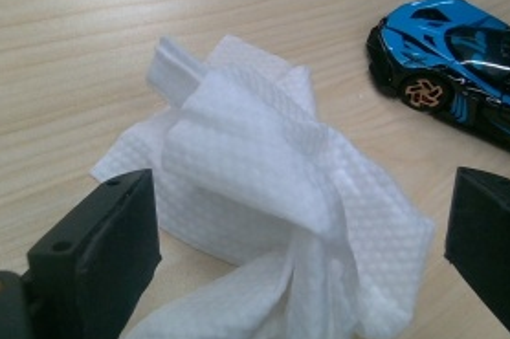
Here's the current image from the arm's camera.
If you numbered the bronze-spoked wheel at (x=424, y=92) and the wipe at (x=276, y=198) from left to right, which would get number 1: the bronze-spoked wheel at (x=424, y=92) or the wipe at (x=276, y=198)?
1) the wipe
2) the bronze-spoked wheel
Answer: 1
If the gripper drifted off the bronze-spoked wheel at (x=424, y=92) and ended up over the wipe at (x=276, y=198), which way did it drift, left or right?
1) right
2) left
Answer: 2
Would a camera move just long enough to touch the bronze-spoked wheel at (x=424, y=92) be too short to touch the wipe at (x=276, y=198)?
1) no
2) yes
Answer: 1
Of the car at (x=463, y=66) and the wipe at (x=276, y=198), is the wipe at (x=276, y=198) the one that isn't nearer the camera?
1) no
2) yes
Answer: 1
